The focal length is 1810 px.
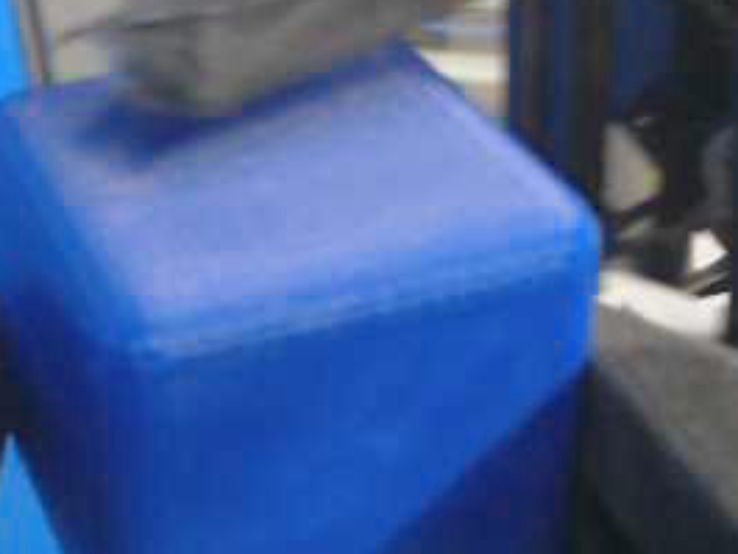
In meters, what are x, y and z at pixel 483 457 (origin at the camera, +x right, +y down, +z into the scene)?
(0.009, 0.014, 0.139)

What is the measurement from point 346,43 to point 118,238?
2.2 cm

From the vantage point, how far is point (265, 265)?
0.420ft

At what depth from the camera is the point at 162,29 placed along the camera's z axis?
13.2 centimetres

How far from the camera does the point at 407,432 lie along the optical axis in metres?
0.135

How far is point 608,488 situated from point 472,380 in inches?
0.51

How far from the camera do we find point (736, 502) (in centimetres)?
10.3

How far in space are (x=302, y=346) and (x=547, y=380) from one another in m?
0.021

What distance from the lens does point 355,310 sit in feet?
0.420

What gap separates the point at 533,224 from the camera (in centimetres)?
13.2

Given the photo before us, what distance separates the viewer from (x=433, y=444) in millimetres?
136

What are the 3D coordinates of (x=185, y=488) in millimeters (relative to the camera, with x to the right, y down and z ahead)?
(-13, 15, 130)

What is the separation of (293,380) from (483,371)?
0.015 metres

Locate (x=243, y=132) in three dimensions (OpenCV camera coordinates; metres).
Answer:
(-0.010, -0.012, 0.145)

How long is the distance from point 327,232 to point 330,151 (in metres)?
0.012

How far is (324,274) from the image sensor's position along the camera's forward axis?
12.8 centimetres

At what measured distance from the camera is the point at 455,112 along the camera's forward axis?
0.146 metres
